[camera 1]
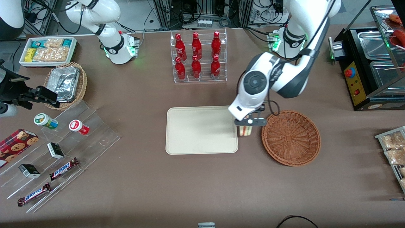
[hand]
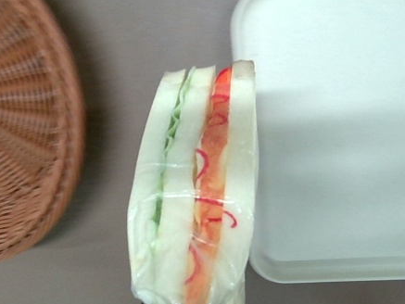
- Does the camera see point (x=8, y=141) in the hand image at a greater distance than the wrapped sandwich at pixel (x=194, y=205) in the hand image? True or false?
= True.
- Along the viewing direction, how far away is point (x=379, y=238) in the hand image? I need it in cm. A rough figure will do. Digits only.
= 32
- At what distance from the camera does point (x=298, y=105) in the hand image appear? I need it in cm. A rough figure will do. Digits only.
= 31
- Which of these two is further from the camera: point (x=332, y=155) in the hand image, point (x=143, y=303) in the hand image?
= point (x=332, y=155) in the hand image
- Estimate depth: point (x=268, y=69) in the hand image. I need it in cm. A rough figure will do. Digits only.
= 30
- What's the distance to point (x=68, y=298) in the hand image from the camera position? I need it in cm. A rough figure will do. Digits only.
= 39
